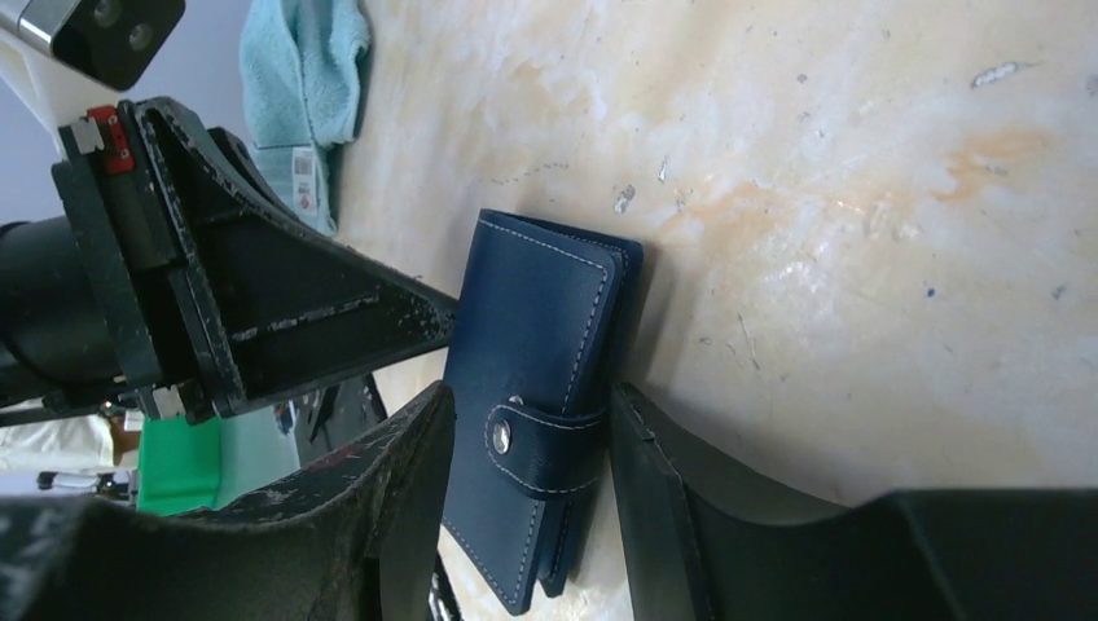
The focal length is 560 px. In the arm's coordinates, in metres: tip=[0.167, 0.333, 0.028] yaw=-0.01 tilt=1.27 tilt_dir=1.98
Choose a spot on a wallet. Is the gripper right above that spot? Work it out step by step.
Wallet: pixel (547, 311)
Going straight down, the gripper lands at: (544, 391)
Gap right in the image ≈ 0.002 m
Gap up in the image ≈ 0.021 m
Image right, in the arm's axes = (cos(yaw), sin(yaw)) = (cos(-0.01), sin(-0.01)) = (1.000, -0.010)
Image up, in the arm's axes = (-sin(yaw), cos(yaw)) = (0.010, 1.000)
Move = gap right × image right + gap up × image up = 0.002 × (1.000, -0.010) + 0.021 × (0.010, 1.000) = (0.002, 0.021) m
New position = tip + move = (0.167, 0.333) + (0.002, 0.021) = (0.169, 0.354) m
Length of the move = √(0.002² + 0.021²) = 0.021 m
Lined up (within 0.02 m)? 0.021 ≥ 0.02, so no
